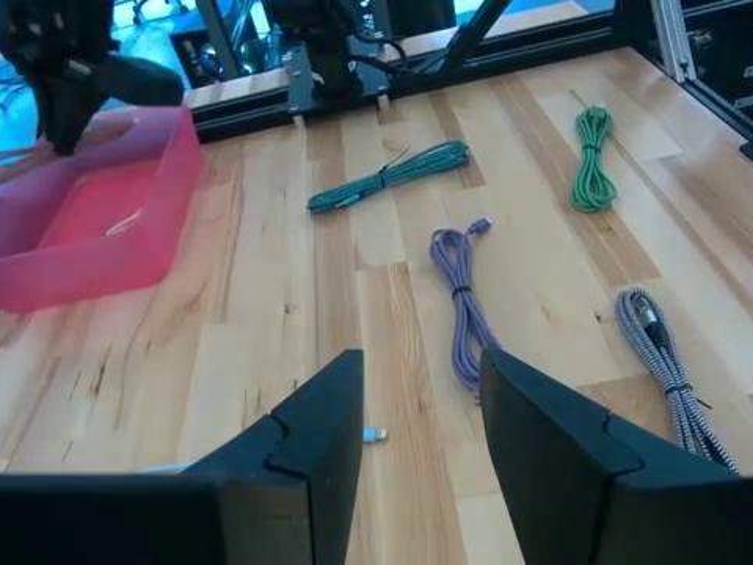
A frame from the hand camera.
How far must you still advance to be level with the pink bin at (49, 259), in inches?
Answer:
12.5 inches.
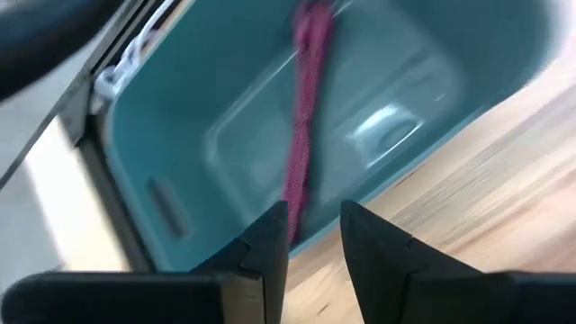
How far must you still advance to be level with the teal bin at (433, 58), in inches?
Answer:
3.9 inches.
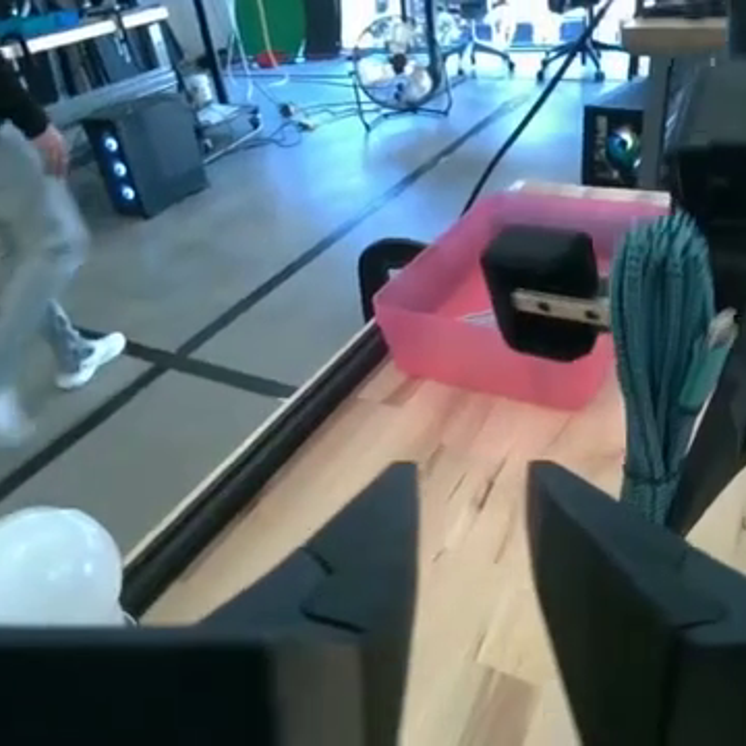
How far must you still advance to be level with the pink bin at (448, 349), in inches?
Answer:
16.0 inches.
